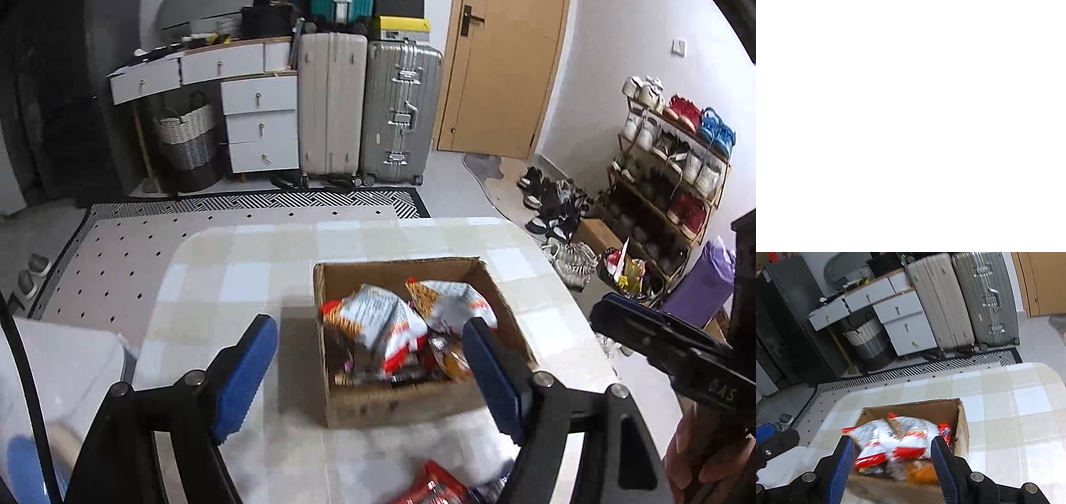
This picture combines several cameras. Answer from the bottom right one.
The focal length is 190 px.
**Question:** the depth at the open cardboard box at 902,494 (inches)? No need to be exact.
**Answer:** 9

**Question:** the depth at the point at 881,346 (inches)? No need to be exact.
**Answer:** 74

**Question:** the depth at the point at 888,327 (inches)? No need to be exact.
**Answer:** 65

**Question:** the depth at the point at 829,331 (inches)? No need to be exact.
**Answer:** 78

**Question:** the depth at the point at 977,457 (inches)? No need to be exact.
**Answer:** 12

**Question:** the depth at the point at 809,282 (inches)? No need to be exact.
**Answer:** 73

